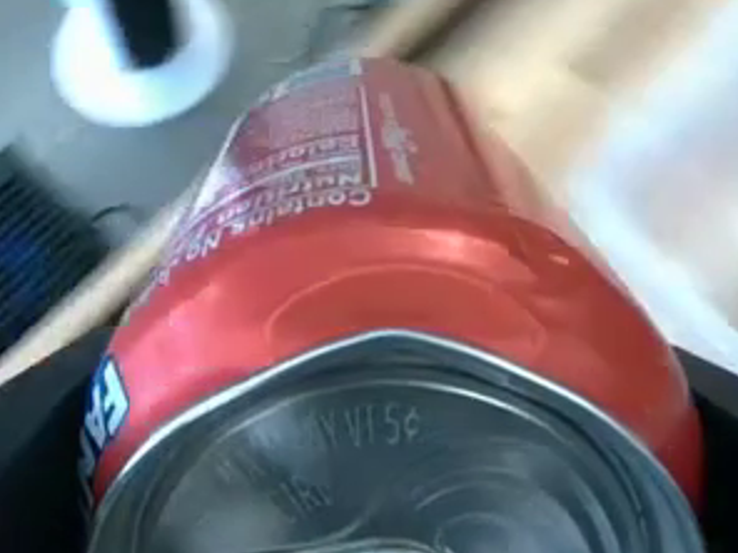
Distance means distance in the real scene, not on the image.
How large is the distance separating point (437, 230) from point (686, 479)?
0.032 meters

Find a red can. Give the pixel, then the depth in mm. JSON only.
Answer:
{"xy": [392, 342], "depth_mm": 71}

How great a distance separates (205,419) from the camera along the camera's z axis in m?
0.071

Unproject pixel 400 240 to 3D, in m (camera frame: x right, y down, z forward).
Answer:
(0.003, -0.003, 0.076)

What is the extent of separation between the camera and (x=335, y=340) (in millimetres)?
70

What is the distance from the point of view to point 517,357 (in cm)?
7.2

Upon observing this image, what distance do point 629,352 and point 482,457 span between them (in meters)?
0.017

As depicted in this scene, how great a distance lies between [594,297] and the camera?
8.0 cm

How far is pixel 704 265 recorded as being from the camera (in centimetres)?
47.6

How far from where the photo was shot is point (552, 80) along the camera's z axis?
19.39 inches

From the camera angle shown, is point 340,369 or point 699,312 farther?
point 699,312

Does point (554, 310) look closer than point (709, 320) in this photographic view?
Yes

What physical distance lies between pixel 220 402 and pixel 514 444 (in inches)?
1.03

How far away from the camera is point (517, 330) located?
0.242 ft

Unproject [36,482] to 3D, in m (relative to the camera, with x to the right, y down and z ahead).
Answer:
(-0.031, 0.019, 0.073)

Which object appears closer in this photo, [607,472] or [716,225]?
[607,472]

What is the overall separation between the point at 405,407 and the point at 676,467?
1.03 inches

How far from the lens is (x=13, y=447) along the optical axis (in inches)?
2.76
